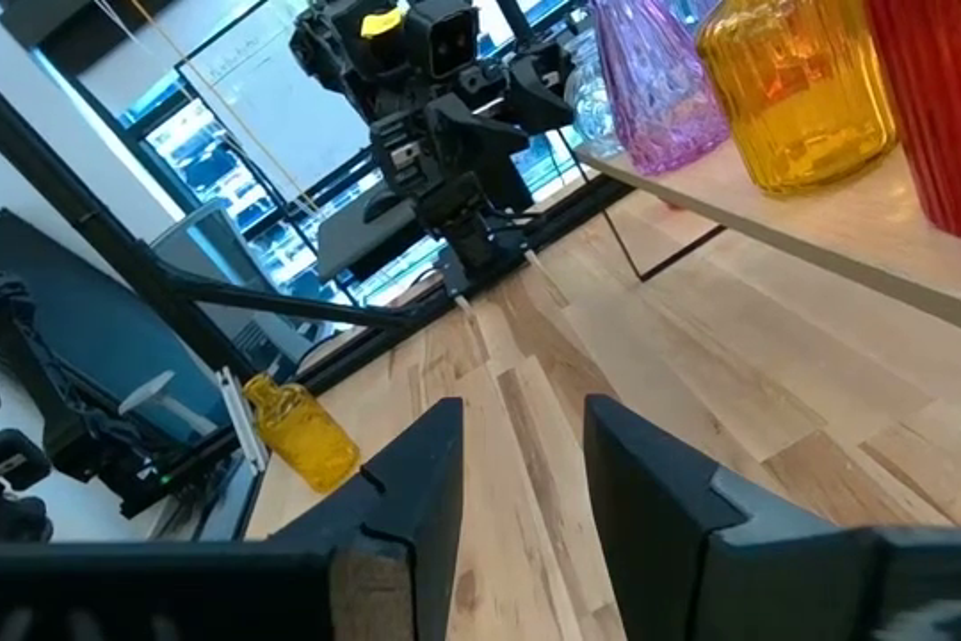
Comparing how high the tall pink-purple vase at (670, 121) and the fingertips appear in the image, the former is higher.
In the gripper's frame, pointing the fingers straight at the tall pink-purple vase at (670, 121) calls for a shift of 0.103 m to the right and 0.048 m up.
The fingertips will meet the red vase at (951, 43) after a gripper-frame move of 0.111 m to the right, 0.071 m up and 0.066 m forward.
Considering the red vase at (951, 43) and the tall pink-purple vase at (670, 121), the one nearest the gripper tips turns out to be the red vase.
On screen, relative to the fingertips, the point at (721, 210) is higher.
